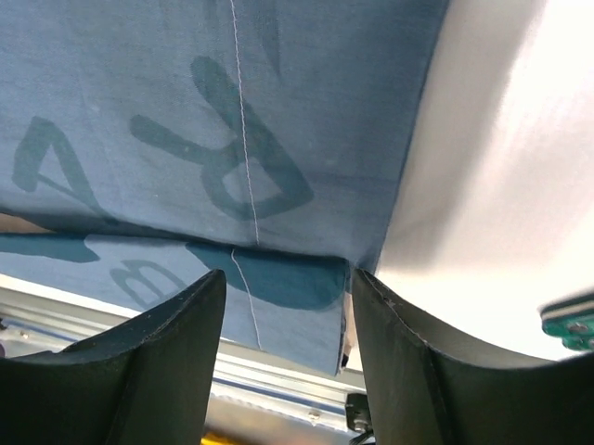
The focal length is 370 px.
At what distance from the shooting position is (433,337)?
80 mm

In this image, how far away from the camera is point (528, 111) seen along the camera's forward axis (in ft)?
0.287

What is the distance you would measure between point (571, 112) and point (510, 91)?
15mm

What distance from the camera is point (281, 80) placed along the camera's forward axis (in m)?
0.098

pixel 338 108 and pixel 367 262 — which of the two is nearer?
pixel 338 108

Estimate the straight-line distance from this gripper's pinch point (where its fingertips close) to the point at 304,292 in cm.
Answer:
1.7

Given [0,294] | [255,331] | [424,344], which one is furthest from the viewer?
[0,294]

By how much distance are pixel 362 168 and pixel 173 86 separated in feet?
0.206

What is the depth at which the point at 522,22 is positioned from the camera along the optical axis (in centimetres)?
7.5

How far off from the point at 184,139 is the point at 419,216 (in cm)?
8.4

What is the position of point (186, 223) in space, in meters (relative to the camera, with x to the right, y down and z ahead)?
(-0.049, -0.001, 0.161)

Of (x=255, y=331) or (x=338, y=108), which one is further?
(x=255, y=331)

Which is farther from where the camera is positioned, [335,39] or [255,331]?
[255,331]

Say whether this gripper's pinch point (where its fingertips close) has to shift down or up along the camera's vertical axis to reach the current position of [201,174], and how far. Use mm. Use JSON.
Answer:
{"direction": "up", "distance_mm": 39}

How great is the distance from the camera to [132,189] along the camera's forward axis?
154 millimetres

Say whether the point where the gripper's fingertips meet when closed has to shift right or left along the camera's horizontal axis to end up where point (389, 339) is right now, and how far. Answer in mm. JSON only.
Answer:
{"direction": "right", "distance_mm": 28}

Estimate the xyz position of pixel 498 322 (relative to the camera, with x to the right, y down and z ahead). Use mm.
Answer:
(87, 42, 155)

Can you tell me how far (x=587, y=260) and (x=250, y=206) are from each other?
0.382 feet

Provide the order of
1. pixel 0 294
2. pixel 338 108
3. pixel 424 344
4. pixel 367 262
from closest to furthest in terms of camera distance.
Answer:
pixel 424 344
pixel 338 108
pixel 367 262
pixel 0 294

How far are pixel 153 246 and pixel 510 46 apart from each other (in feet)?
0.517

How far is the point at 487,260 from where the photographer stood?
129mm

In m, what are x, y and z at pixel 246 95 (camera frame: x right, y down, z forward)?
(-0.015, -0.038, 0.104)

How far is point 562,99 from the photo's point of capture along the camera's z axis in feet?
0.274

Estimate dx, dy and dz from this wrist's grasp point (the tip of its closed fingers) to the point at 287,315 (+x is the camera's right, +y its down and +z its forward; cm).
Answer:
(-0.1, 2.4, 3.1)

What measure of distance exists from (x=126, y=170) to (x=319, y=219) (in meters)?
0.080

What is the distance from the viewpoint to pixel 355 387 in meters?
0.265

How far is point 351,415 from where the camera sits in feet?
0.970
